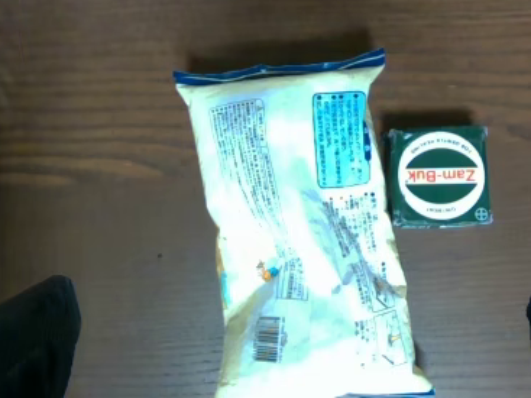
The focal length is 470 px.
Compute the distance between the fingertips and the green Zam-Buk box at (439, 171). Answer in cm.
Answer: 22.2 cm
